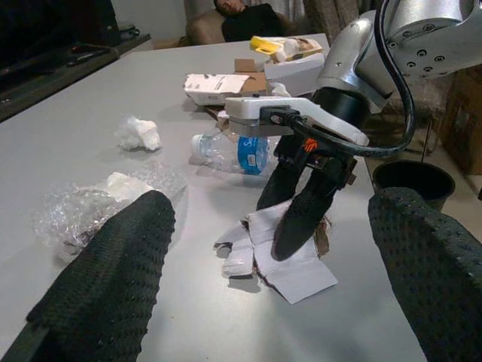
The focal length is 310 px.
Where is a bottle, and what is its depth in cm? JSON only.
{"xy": [230, 152], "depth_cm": 37.3}
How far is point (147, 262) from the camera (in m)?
0.079
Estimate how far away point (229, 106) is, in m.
0.213
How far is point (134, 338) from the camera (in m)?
0.072
